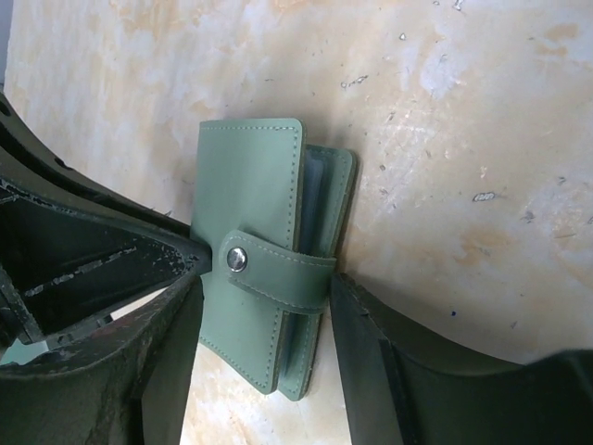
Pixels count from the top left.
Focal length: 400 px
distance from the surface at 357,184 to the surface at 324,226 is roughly 2.0 cm
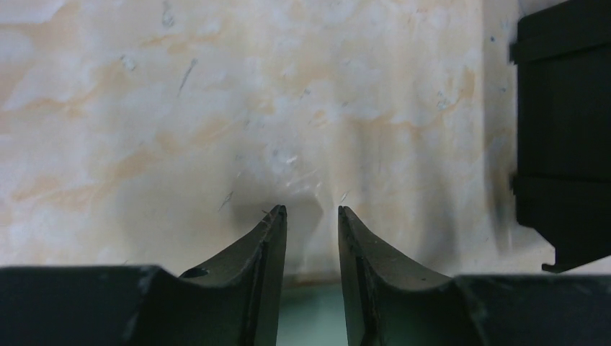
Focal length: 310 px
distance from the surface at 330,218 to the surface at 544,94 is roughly 16.7 cm
